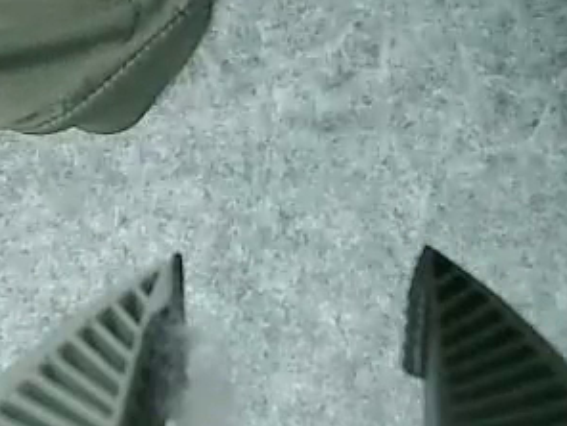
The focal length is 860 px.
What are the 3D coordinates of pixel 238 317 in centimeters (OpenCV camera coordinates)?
(-1.3, 2.9, 24.7)

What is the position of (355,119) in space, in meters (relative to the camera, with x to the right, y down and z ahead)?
(0.019, -0.025, 0.230)

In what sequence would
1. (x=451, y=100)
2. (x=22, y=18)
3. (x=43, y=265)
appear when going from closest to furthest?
(x=22, y=18) < (x=451, y=100) < (x=43, y=265)

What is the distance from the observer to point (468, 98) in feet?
0.745

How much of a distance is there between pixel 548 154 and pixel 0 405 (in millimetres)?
171

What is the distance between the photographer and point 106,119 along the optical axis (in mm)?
217

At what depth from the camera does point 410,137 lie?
230 millimetres

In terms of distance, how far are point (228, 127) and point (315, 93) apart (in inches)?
0.99

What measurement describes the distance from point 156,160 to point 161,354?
12.9 centimetres

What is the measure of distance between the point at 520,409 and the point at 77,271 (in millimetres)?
172

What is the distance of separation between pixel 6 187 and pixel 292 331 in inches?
3.54

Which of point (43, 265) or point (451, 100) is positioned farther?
point (43, 265)

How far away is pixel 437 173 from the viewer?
0.761 ft

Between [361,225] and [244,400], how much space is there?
0.062 m

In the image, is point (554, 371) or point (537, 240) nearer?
point (554, 371)

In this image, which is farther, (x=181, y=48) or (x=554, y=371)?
(x=181, y=48)

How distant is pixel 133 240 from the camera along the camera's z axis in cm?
24.4

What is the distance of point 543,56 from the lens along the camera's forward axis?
22.4 cm

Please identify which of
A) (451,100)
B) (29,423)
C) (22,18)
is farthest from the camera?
(451,100)

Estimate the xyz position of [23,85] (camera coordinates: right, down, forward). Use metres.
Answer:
(-0.061, -0.030, 0.200)

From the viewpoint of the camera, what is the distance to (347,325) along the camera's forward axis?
0.243 m

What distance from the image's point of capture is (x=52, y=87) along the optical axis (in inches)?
7.90

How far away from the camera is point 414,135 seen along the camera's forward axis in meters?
0.230
